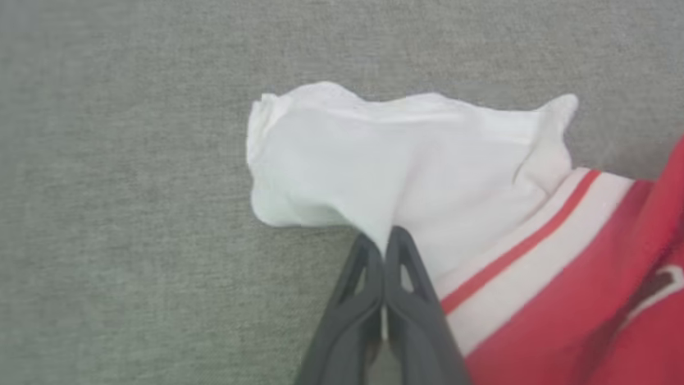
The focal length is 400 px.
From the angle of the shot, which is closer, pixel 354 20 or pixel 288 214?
pixel 288 214

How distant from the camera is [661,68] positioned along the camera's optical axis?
0.565 feet

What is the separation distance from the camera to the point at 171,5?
19.4cm

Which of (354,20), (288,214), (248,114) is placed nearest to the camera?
(288,214)

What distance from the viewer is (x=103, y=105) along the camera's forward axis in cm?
17.1

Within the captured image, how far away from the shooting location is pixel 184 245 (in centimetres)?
14.5

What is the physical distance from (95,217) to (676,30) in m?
0.274

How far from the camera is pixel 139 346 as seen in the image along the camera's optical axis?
132 millimetres

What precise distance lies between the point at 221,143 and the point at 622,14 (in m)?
0.203

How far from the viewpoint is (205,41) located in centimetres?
18.4

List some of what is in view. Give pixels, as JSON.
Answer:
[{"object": "white sleeve", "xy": [389, 157]}]

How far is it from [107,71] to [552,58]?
0.191m

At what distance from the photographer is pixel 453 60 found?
175 mm

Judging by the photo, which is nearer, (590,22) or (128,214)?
(128,214)

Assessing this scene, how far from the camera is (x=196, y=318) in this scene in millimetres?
135

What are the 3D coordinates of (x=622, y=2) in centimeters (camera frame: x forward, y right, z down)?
(19.2, 14.6, -10.1)

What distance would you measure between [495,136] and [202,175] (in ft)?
0.361

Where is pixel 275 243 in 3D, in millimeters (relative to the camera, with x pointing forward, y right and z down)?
(144, -23, 18)
